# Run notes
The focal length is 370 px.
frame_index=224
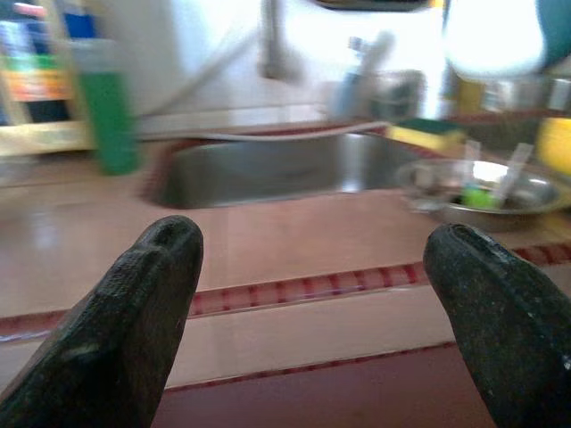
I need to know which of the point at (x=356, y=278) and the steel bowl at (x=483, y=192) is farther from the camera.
The steel bowl at (x=483, y=192).
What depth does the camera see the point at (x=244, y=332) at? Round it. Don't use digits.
Twenty-six centimetres.
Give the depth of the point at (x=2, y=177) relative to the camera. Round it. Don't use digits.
Forty-eight centimetres.
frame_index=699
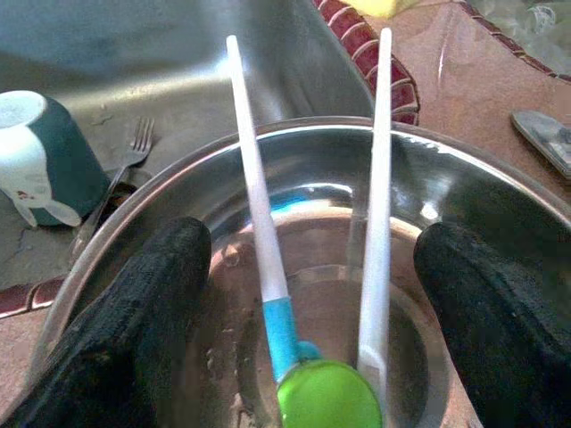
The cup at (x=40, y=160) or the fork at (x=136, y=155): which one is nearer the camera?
The cup.
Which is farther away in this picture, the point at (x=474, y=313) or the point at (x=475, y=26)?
The point at (x=475, y=26).
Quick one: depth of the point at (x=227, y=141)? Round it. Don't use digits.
Thirteen centimetres.
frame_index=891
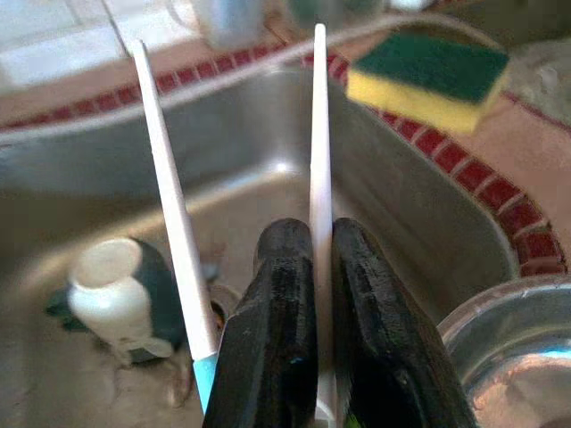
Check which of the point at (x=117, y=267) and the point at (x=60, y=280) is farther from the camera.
The point at (x=60, y=280).
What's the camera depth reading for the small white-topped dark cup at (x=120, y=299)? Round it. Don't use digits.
Twenty-seven centimetres.
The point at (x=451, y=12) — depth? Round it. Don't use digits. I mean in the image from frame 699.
Twenty-one centimetres.
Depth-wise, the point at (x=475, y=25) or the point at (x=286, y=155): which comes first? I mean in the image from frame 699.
The point at (x=286, y=155).
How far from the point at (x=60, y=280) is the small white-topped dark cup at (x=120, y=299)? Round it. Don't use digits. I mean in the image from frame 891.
Sixteen centimetres.
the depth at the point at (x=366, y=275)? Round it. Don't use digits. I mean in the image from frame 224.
Twenty-seven centimetres.
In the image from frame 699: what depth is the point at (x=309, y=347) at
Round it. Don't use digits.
Nine centimetres.
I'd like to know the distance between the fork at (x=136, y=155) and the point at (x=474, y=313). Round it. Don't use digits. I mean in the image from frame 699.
Thirty-seven centimetres.
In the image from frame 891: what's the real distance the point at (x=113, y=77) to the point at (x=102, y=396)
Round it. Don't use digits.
Thirty centimetres.
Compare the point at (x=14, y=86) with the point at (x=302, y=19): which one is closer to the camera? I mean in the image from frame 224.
The point at (x=14, y=86).
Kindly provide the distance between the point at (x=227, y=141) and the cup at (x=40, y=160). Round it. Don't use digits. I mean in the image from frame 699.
Twenty-two centimetres.
